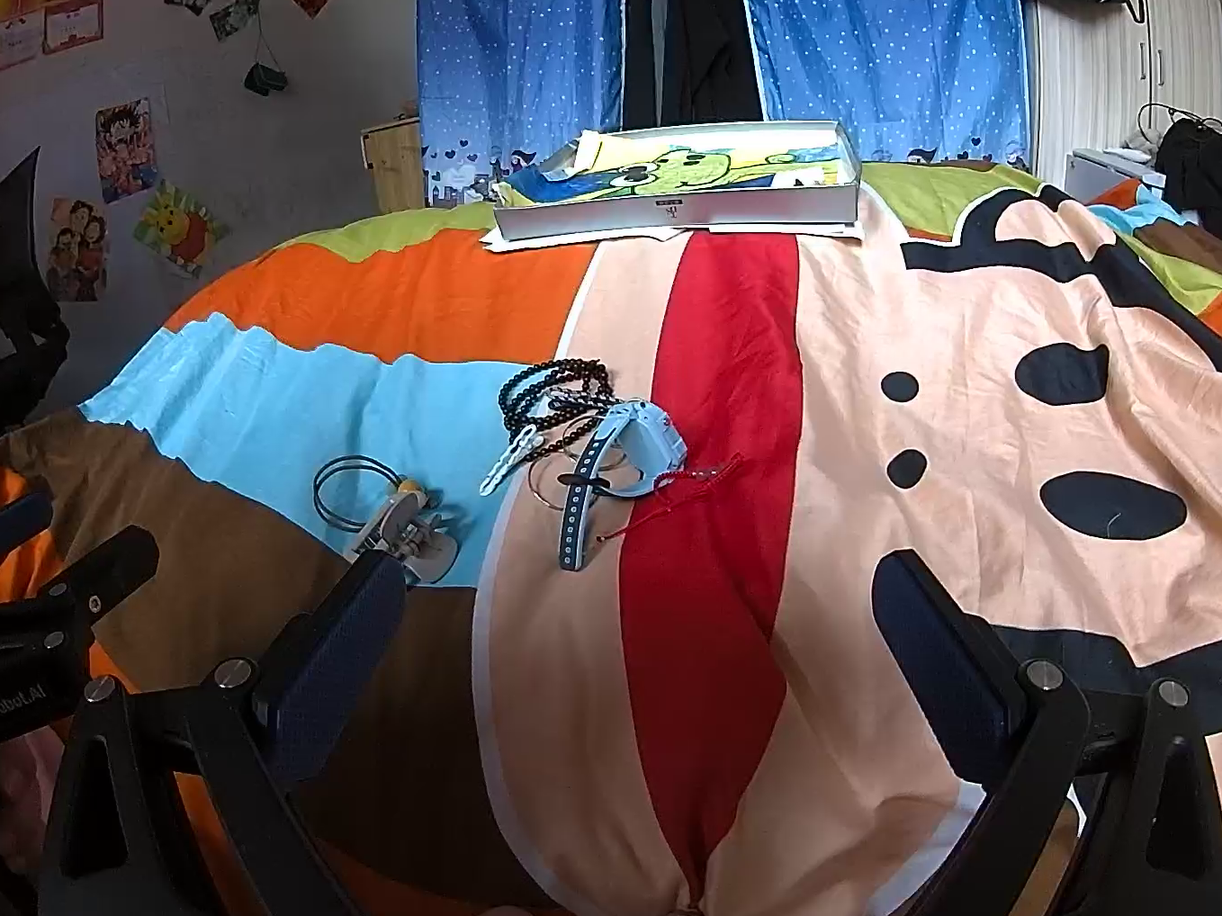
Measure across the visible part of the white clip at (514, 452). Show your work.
Physical size ≈ 5.6 cm
Edge pixels: (479, 488), (537, 431)
Apparent size = √((537 − 479)² + (488 − 431)²) = 81 px
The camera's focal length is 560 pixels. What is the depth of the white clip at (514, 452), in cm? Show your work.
Depth = focal length × physical size / apparent size = 560 × 5.6 / 81 = 38.7 cm
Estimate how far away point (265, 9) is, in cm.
166.4
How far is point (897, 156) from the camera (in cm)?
113.1
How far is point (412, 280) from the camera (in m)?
0.57
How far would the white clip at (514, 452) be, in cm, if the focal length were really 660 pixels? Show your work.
Depth = focal length × physical size / apparent size = 660 × 5.6 / 81 = 45.6 cm
